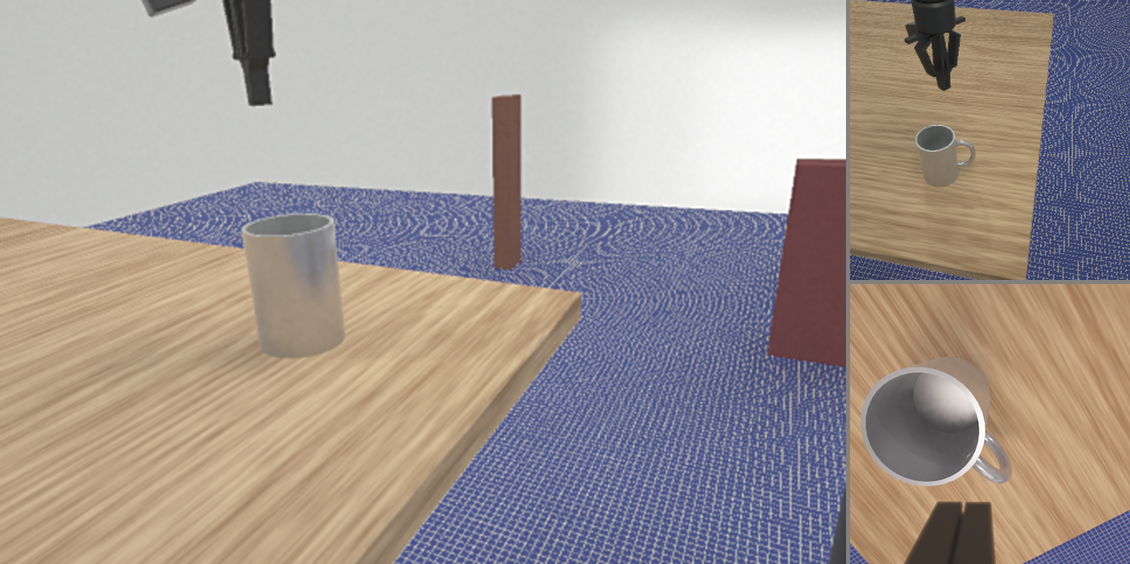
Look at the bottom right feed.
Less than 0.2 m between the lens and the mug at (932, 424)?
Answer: no
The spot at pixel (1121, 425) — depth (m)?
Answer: Roughly 0.268 m.
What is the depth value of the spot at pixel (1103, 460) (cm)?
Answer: Depth: 27.9 cm.
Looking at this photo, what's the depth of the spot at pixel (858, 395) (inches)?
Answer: Its depth is about 10.6 in.
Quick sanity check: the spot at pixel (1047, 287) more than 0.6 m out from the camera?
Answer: no
